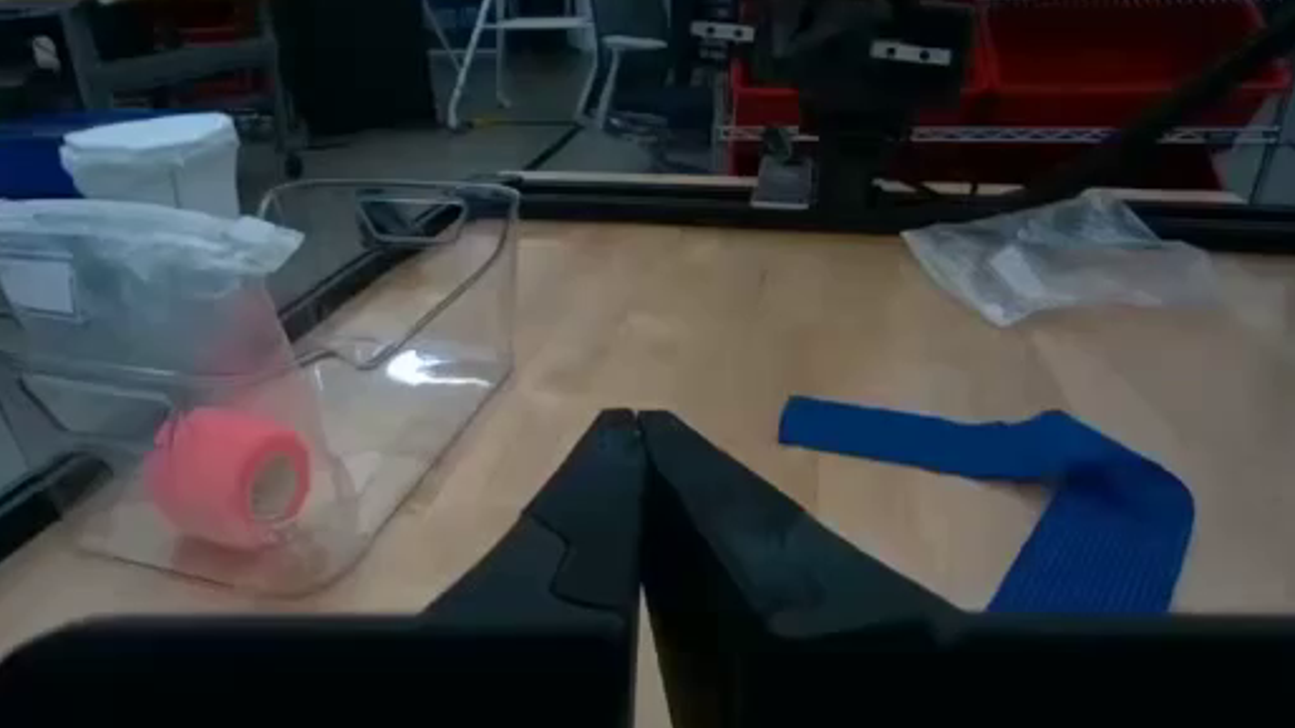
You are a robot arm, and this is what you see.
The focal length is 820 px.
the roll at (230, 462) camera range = 34 centimetres.
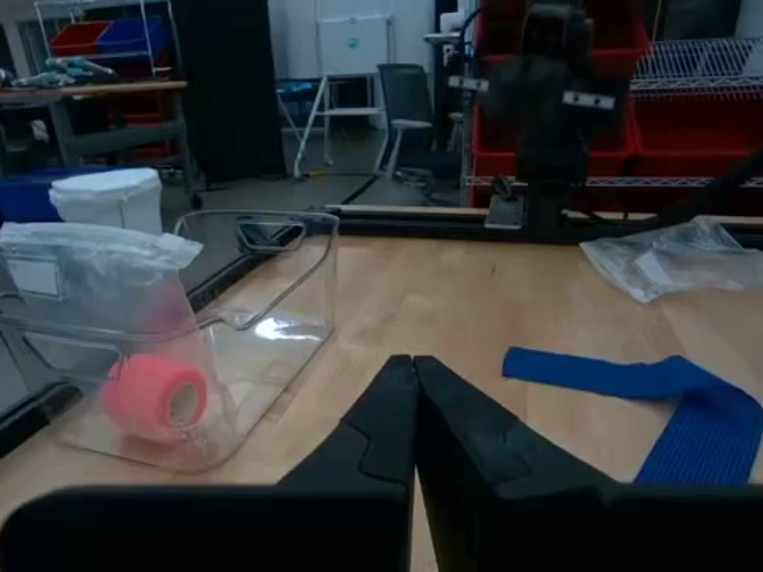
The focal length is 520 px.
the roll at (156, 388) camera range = 32 centimetres.
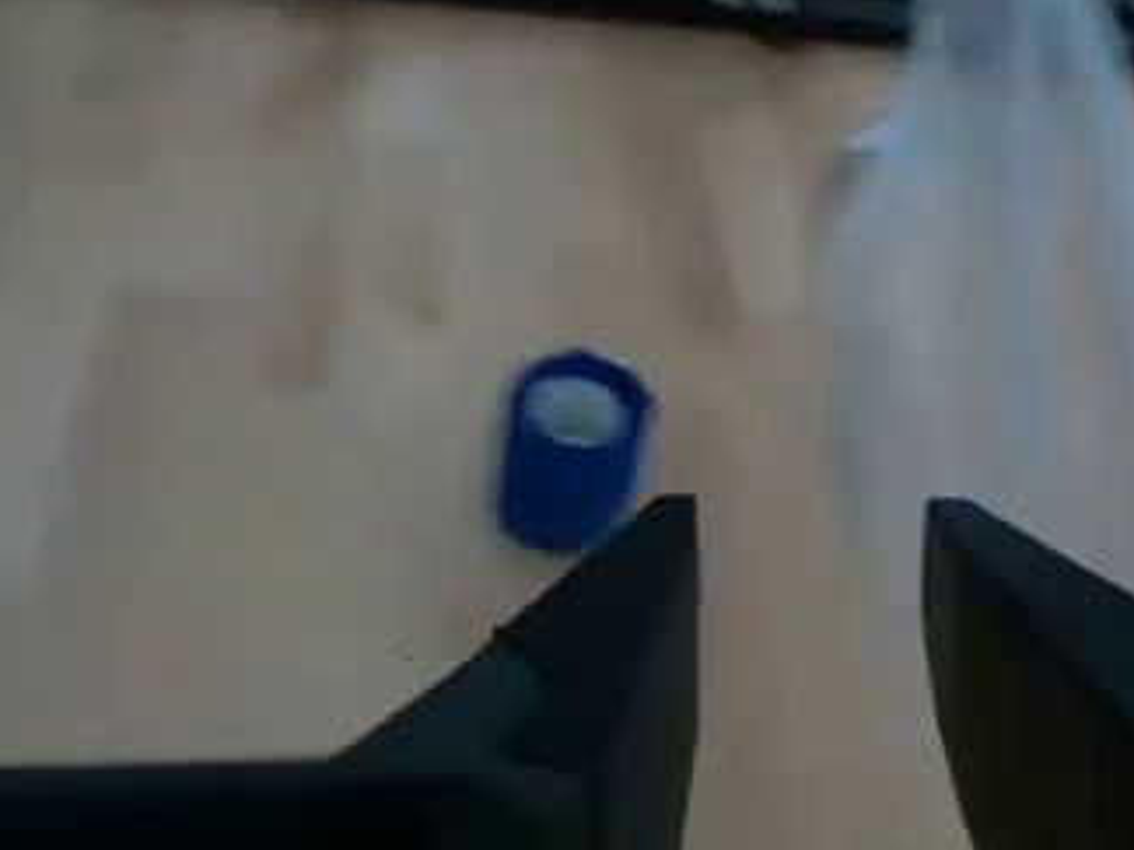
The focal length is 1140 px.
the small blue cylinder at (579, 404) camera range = 40 centimetres.
